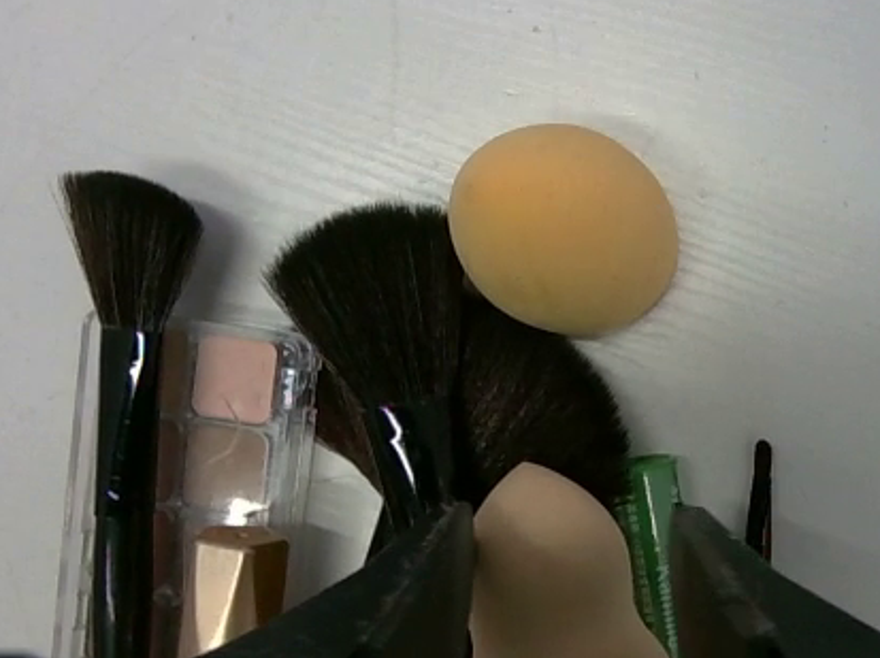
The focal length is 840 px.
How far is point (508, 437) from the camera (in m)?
0.17
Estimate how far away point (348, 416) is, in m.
0.18
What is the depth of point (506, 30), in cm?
18.2
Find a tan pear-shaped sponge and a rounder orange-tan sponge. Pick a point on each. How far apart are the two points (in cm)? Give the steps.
Tan pear-shaped sponge: at (559, 633), depth ~ 14.9 cm
Rounder orange-tan sponge: at (563, 228), depth ~ 15.6 cm
Difference across the image ~ 7.3 cm
Depth difference = 15.6 - 14.9 = 0.7 cm
Total distance = sqrt(difference across the image**2 + depth difference**2) = sqrt(7.3**2 + 0.7**2) = 7.3 cm
